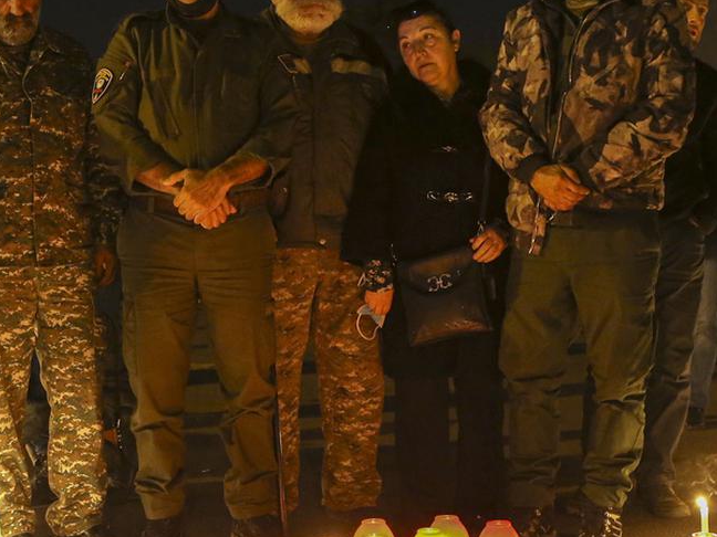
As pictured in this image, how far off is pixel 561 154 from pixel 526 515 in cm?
138

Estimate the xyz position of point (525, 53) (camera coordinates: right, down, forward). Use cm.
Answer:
(63, -81, 541)

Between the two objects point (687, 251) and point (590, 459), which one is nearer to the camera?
point (590, 459)

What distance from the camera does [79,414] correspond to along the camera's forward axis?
18.4ft

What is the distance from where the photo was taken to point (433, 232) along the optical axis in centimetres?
586

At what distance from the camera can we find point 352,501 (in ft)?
19.9

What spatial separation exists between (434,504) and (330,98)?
174 centimetres

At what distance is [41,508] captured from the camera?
6.46 meters

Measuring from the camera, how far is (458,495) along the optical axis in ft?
19.6

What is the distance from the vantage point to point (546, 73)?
5.35 meters

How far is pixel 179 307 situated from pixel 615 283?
64.7 inches

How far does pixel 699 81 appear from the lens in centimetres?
634

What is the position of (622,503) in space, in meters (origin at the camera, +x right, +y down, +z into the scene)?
(0.98, 0.87, 5.27)

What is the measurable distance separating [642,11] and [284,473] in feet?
7.63

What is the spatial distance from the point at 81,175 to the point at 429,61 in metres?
1.49

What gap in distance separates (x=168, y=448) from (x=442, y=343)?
1235 millimetres

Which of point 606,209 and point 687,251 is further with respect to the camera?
point 687,251

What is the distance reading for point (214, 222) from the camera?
5314 millimetres

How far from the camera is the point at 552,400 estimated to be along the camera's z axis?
5469 millimetres

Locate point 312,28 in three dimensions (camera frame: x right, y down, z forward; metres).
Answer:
(-0.19, -0.98, 5.87)
